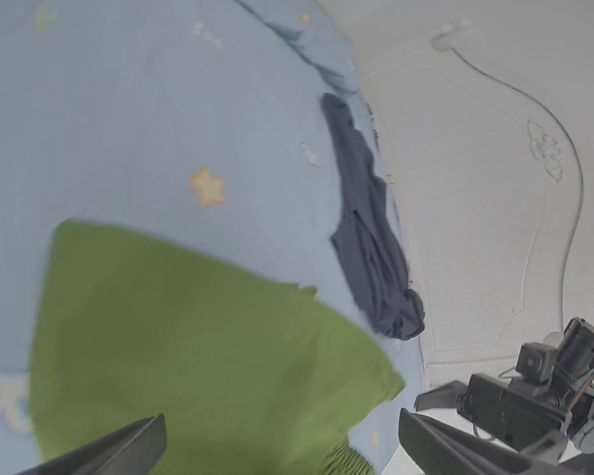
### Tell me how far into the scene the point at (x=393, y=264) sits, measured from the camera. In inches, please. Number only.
20.0

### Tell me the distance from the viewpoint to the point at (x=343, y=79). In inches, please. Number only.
26.2

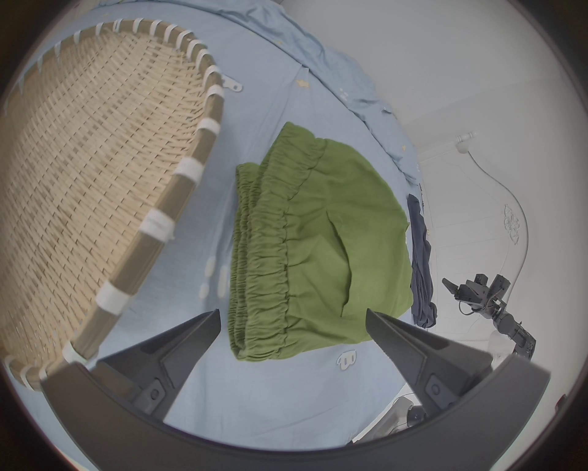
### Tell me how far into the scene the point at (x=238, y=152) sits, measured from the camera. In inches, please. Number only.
5.9

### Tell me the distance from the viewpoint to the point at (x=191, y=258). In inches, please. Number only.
4.3

